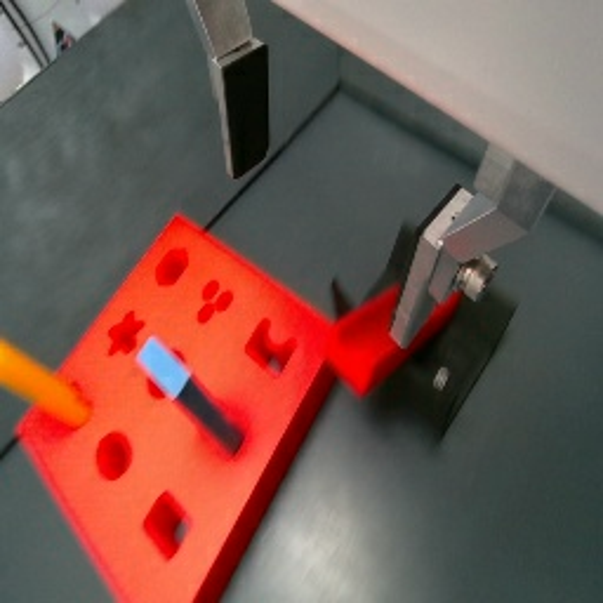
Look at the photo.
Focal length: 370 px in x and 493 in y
What's the range from the camera to the surface at (476, 370)? A rough figure will do. Spell it out.

thirty-three centimetres

If I drew a straight line from the surface at (297, 116) to the surface at (182, 217), how long would it be? A rough figure will do. Spell it out.

twenty centimetres

I'm trying to figure out if the surface at (321, 370) or the surface at (312, 123) is closer to the camera. Which?

the surface at (321, 370)

The surface at (321, 370) and the surface at (476, 370): distance? A rough figure will do. Spell it out.

fourteen centimetres

distance from camera to the surface at (182, 217)? A rough figure will do. Spell it out.

forty-two centimetres

distance camera the surface at (571, 229)
A rough figure will do. Spell it out.

thirty-seven centimetres

